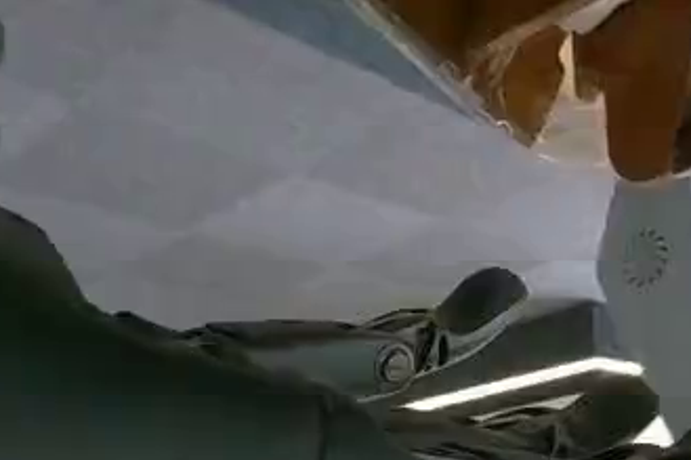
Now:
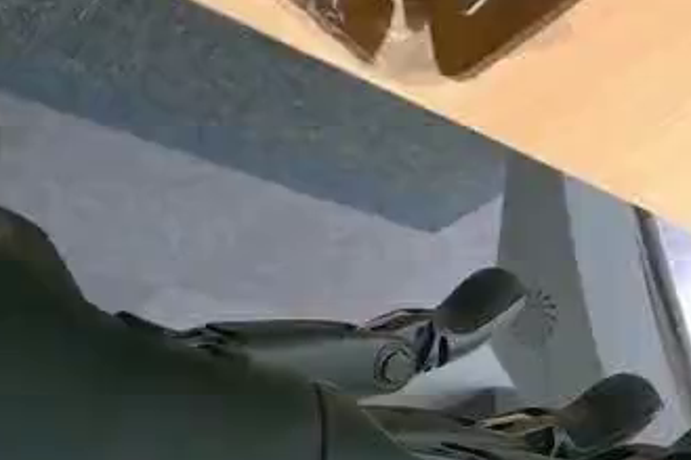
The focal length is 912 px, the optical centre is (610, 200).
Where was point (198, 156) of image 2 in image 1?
[329, 51]
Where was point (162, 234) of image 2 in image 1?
[290, 122]
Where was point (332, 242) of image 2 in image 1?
[451, 146]
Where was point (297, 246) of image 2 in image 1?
[416, 147]
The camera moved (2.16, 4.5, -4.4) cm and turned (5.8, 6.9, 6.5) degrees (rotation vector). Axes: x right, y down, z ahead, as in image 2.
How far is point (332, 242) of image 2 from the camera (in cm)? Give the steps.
Same point in image 1: (451, 146)
Lens distortion: small
Corrected for the turn = (451, 146) rotated by (-5.8, -6.9, -6.5) degrees = (335, 263)
Shift in y = 263 − 242 = 21 px
Pixels from centre = 263 − 200 = 63 px
Depth = (focal length × move down − pixels from centre × move ahead) ÷ shift = (912 × 4.5 − 63 × (-4.4)) ÷ 21 = (4104 − (-277.2)) ÷ 21 = 4381.2 ÷ 21 = 208.6 cm
